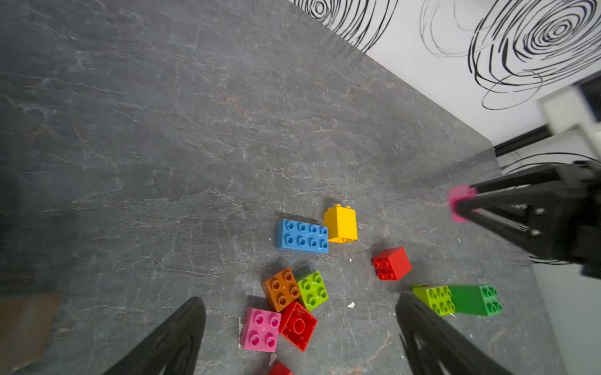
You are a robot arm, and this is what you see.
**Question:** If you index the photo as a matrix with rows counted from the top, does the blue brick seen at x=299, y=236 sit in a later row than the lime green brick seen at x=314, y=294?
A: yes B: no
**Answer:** B

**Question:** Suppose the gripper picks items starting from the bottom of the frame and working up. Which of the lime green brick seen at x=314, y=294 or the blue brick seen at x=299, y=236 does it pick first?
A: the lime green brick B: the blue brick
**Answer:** A

